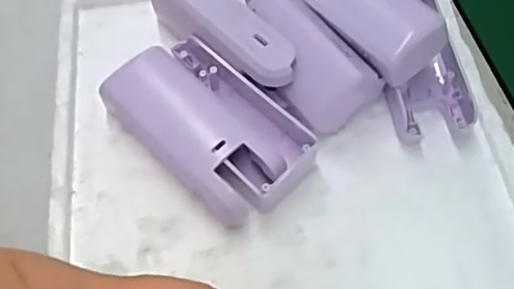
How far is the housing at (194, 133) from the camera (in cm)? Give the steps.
Edge pixels: (135, 55), (282, 200)
Physical span: about 11.3 cm
Span in pixels = sqrt((282 - 135)^2 + (200 - 55)^2) = 206 px
Focal length: about 590 px
Depth = focal length * physical span / span in pixels = 590 * 11.3 / 206 = 32.4 cm
